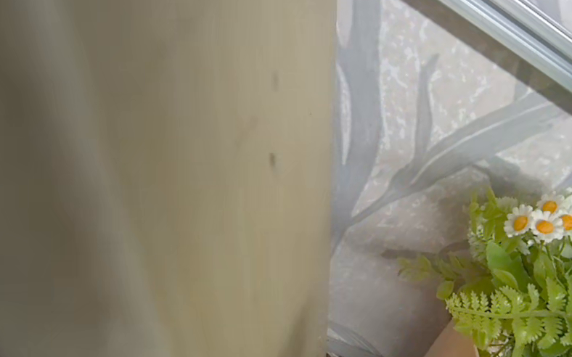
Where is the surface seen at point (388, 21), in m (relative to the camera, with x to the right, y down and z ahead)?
(0.084, -0.116, 0.389)

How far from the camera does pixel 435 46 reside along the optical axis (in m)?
0.393

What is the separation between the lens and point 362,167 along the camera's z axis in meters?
0.466

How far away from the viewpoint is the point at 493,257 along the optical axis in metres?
0.360

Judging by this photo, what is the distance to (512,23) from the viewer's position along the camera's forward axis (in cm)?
34.2

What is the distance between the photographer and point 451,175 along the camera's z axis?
455mm

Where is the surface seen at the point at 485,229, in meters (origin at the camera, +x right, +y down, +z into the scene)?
(0.156, 0.037, 0.359)

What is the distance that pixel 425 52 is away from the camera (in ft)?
1.303

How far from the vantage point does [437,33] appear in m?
0.387

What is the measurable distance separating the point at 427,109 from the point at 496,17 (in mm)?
100

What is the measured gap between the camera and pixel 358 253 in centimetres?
52.2

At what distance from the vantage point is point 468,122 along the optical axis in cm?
42.3

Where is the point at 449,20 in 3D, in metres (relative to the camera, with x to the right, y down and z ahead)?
(0.131, -0.116, 0.380)
